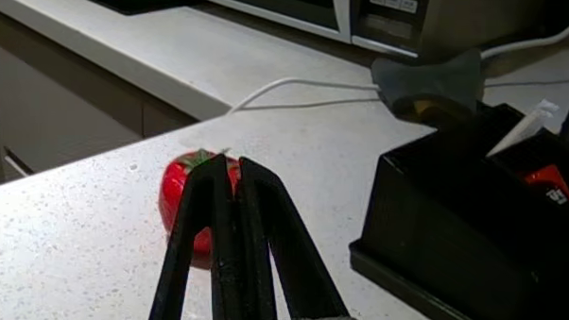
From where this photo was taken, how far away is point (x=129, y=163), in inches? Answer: 22.2 in
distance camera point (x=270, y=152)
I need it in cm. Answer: 61.3 cm
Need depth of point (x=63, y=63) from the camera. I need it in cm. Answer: 100.6 cm
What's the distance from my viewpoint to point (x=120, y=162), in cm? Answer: 56.6 cm
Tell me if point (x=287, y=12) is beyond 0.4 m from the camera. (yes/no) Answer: yes
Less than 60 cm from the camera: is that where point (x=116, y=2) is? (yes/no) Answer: no
